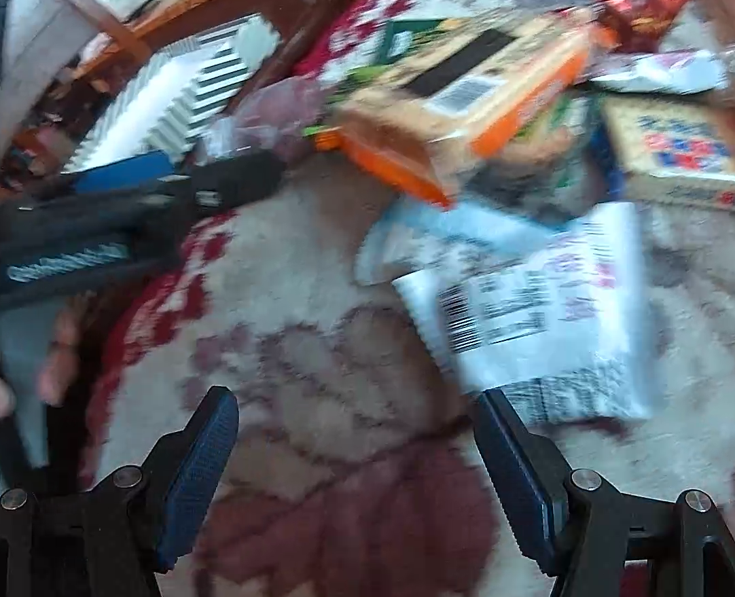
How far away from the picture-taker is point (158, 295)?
10.22 inches

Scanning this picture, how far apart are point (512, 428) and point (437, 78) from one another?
0.118m

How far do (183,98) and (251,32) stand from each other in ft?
0.274

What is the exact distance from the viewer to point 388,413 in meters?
0.157

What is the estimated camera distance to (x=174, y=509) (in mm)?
67

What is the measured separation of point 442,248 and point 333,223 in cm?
7.6

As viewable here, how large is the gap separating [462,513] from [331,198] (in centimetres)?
16.0

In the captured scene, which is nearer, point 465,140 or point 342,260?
point 465,140

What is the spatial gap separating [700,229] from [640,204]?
0.029 meters

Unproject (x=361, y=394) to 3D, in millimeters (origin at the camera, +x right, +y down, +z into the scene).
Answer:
(-2, 38, 164)

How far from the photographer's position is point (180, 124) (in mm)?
276

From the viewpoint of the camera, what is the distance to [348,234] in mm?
198

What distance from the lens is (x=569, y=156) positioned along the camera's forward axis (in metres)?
0.133

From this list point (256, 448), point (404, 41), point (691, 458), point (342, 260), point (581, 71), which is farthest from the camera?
point (404, 41)

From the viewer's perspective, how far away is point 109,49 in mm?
945

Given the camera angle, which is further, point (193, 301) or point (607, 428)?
point (193, 301)

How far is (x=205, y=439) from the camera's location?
0.089 metres

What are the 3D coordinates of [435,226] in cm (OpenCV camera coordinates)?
(2.4, -2.6, 14.8)

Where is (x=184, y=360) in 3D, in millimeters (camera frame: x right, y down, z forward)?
(-101, 35, 216)

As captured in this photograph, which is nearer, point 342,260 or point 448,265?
point 448,265

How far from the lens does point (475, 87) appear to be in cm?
12.5

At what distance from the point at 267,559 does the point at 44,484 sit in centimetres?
11.0

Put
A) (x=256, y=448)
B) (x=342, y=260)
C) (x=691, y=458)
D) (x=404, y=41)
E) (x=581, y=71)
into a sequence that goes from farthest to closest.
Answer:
1. (x=404, y=41)
2. (x=342, y=260)
3. (x=256, y=448)
4. (x=581, y=71)
5. (x=691, y=458)
